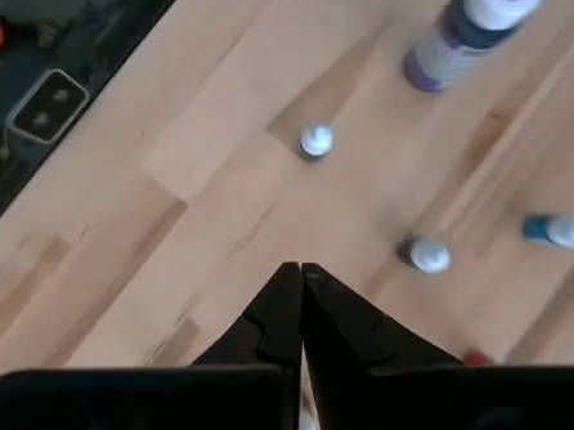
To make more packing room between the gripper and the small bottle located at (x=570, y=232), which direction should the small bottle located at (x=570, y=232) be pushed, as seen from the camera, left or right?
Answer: Right.
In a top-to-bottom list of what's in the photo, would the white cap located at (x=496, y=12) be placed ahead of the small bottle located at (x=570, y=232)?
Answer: Yes.
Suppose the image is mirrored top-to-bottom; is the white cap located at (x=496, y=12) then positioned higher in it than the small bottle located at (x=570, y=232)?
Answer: No.
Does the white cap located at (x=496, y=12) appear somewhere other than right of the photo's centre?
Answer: No.
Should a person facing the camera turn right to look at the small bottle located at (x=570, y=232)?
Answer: No.
